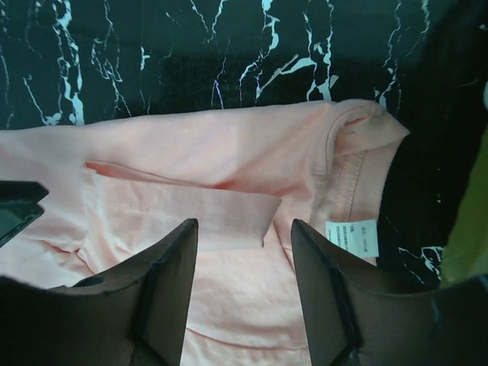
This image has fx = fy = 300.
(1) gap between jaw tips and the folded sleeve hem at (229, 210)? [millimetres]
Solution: ~48 mm
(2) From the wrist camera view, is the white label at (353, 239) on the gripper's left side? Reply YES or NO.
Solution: NO
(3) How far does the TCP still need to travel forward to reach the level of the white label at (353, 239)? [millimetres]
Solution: ~14 mm
